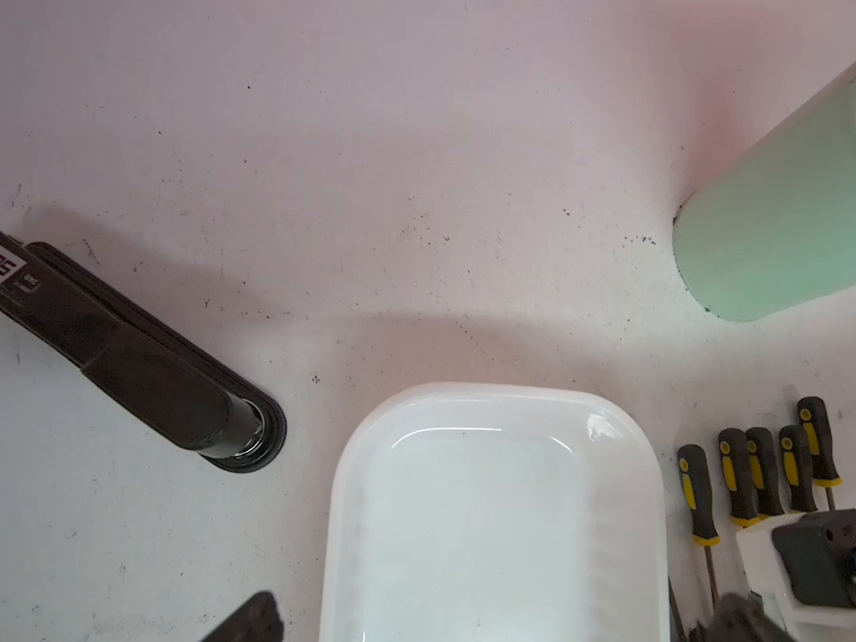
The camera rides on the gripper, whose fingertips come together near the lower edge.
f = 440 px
Operator: Need the left-right offset of the mint-green pen cup @ (841, 202) wrt the fingertips.
Robot: 172 millimetres right
Operator: Need the left-right offset of the black-and-yellow handle @ (691, 458) wrt the fingertips.
Robot: 133 millimetres right
Operator: Compute the depth of the black-and-yellow handle @ (691, 458) in camera coordinates.
Robot: 298 millimetres
